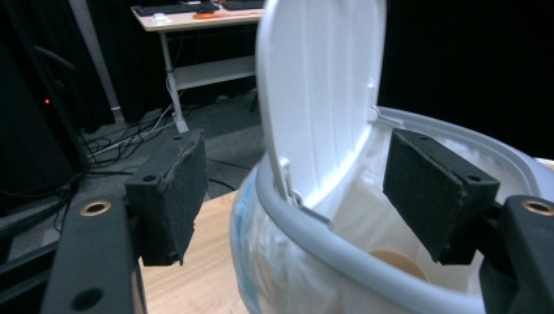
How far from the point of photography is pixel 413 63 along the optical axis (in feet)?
4.503

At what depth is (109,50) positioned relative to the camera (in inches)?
69.74

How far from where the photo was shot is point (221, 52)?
2.120 m

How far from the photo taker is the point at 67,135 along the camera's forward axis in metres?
1.357

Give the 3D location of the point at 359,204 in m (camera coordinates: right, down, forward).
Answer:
(0.089, 0.051, 0.304)

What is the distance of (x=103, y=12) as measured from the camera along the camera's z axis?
166.5cm

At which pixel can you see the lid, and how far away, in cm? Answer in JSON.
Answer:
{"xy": [320, 85], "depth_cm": 19.3}

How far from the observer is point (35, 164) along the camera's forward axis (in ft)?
4.100

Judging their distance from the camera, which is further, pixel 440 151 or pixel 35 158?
pixel 35 158

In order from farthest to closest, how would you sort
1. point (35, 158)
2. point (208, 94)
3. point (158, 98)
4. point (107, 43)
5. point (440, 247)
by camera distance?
point (208, 94) > point (158, 98) > point (107, 43) > point (35, 158) > point (440, 247)

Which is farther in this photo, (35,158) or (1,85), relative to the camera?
(35,158)

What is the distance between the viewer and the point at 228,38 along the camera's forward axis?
2084mm

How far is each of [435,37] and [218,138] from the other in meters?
1.368

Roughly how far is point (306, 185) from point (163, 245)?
0.447 feet

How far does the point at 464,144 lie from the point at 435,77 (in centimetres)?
120.2

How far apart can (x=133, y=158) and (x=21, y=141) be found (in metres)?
0.597

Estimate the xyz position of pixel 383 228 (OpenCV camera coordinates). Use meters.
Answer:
(0.118, 0.079, 0.313)

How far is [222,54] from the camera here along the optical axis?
7.005 ft
